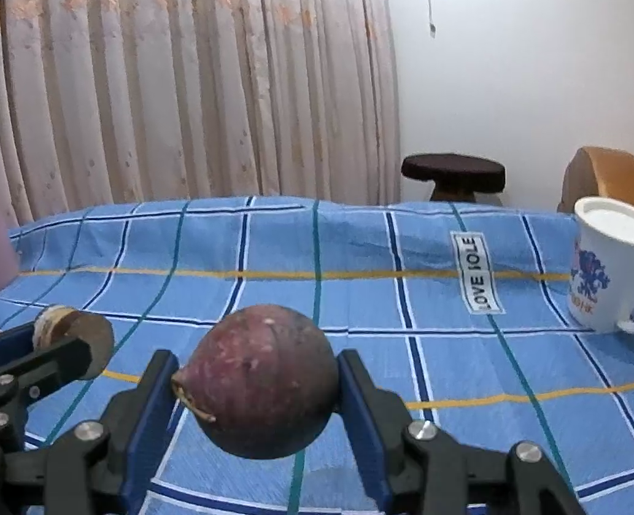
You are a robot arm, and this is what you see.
The distance from the camera to the round purple fruit at column 262, row 390 is 92 mm.
The distance from the camera to the surface at column 389, row 2 is 2116 mm.
Of the pair the surface at column 247, row 314 and the surface at column 382, row 11, the one farther out is the surface at column 382, row 11.
